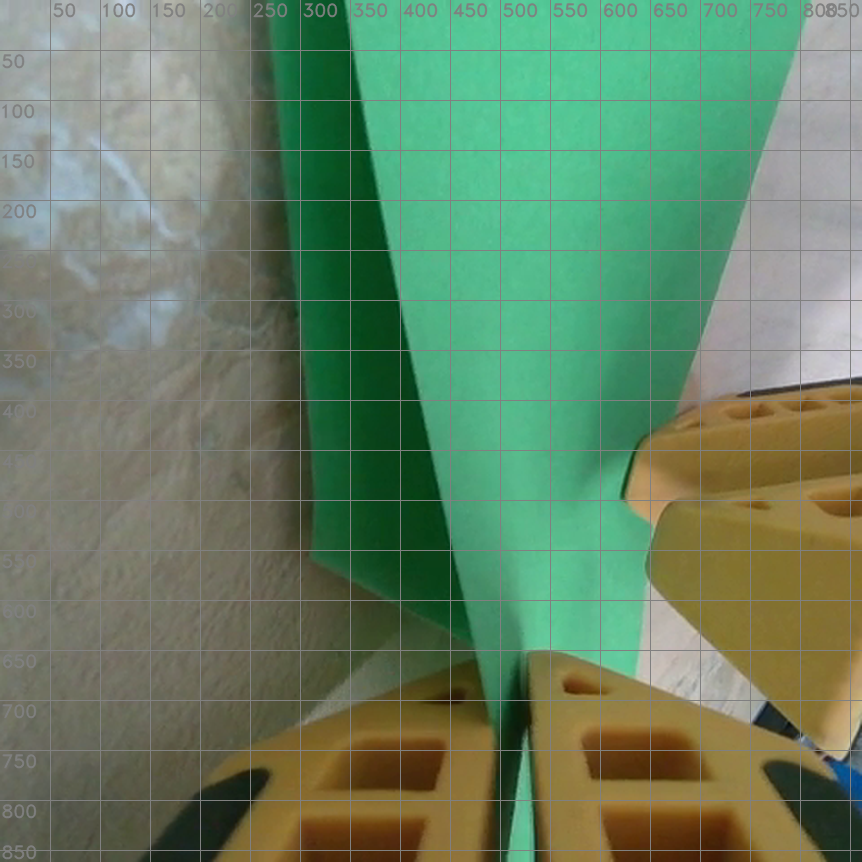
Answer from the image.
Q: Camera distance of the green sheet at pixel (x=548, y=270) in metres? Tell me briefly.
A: The camera is 0.10 m from the green sheet at pixel (x=548, y=270).
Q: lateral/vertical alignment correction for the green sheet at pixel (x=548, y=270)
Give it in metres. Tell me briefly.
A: The move is 0.01 m right and 0.05 m up.
